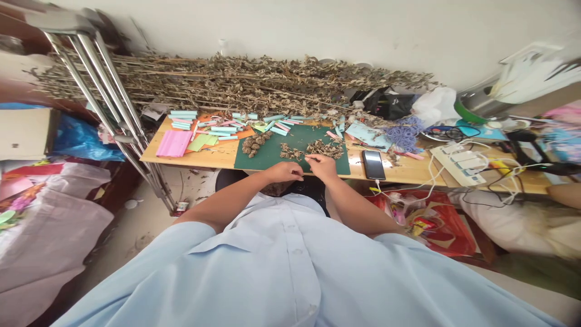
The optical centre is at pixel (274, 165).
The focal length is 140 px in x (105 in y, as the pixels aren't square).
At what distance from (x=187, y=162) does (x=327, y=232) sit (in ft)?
1.698

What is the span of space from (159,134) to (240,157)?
1.151ft

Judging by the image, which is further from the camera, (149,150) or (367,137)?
(367,137)

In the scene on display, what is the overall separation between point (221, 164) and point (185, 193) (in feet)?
2.874

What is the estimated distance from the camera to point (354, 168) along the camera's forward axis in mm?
576

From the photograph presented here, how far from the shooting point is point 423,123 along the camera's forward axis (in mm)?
586

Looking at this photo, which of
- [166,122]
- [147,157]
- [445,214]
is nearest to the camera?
[147,157]

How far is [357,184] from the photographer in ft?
4.247

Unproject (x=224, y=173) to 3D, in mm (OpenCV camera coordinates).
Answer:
(-224, 48, 652)

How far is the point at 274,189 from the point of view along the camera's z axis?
120.5 centimetres

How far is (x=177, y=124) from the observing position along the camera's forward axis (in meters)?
0.587

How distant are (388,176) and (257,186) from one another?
1.740 feet

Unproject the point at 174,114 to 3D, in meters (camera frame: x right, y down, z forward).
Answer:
(-0.403, -0.272, 0.585)

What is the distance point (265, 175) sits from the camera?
44.6 centimetres

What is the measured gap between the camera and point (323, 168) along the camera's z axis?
1.512 ft

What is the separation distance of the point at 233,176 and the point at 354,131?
23.91 inches

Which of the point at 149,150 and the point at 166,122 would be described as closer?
the point at 149,150

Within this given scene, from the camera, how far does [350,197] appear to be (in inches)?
16.20

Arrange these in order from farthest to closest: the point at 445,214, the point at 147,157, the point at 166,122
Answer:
the point at 445,214 → the point at 166,122 → the point at 147,157

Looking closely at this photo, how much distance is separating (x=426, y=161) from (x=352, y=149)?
0.350 m

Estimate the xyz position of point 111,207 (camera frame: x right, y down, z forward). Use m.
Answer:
(-1.113, 0.384, 0.989)

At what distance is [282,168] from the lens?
1.485ft
